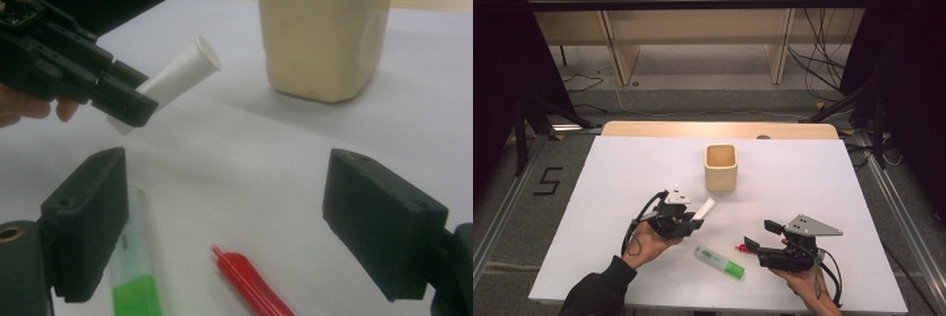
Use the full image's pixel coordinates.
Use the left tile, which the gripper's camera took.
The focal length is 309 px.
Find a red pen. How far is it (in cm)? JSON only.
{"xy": [251, 281], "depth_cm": 16.3}
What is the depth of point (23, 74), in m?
0.174
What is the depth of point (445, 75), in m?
0.260
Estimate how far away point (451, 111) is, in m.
0.230
